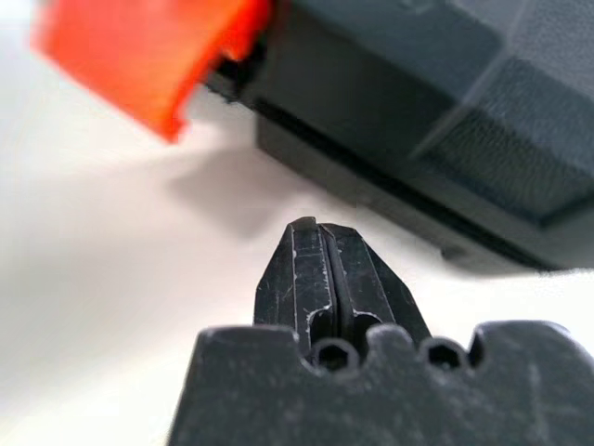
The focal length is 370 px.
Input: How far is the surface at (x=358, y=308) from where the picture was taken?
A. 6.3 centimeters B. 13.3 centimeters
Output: A.
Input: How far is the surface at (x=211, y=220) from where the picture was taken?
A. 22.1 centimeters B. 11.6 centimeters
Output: B.
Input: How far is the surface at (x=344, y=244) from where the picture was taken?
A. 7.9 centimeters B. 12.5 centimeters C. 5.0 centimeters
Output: A.
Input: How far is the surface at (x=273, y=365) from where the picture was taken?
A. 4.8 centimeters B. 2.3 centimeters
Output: A.
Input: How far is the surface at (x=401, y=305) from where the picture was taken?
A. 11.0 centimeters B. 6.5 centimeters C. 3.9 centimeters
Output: B.
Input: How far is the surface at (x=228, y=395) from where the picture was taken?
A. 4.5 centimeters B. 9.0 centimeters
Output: A.
